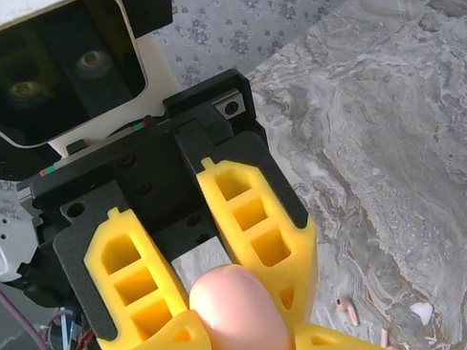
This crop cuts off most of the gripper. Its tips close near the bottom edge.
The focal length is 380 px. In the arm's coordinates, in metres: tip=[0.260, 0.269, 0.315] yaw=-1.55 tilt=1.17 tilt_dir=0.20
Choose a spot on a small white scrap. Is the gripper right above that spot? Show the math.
Small white scrap: at (422, 311)
Going straight down, the gripper lands at: (257, 339)
Gap right in the picture ≈ 0.047 m
Gap up in the picture ≈ 0.107 m
Picture right, in the arm's axes = (cos(yaw), sin(yaw)) = (cos(-1.55), sin(-1.55)) = (0.021, -1.000)
Picture up, in the arm's axes = (-sin(yaw), cos(yaw)) = (1.000, 0.021)
Move = gap right × picture right + gap up × picture up = 0.047 × (0.021, -1.000) + 0.107 × (1.000, 0.021) = (0.108, -0.045) m
Goal = tip + move = (0.260, 0.269) + (0.108, -0.045) = (0.368, 0.224) m
Length of the move = √(0.108² + (-0.045)²) = 0.117 m
Lined up (within 0.02 m)? 0.117 ≥ 0.02, so no
